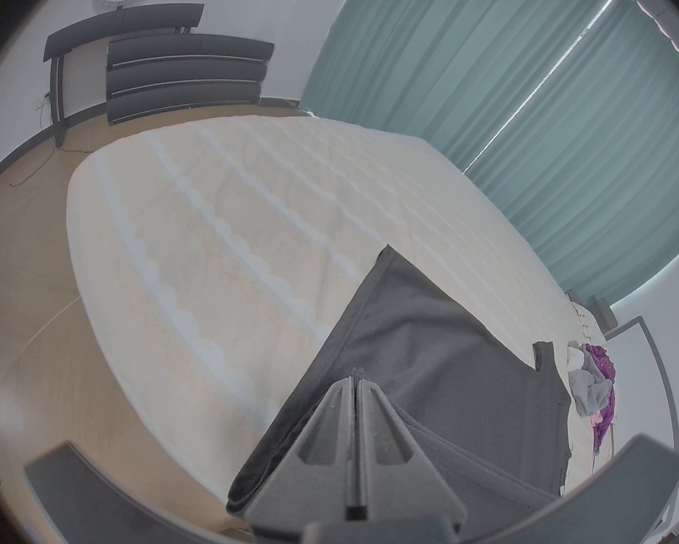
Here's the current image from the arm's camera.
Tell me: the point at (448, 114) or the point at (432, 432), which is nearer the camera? the point at (432, 432)
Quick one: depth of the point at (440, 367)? 19.4 centimetres
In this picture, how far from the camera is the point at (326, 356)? 16.3 centimetres
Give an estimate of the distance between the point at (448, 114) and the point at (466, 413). 170.8 centimetres
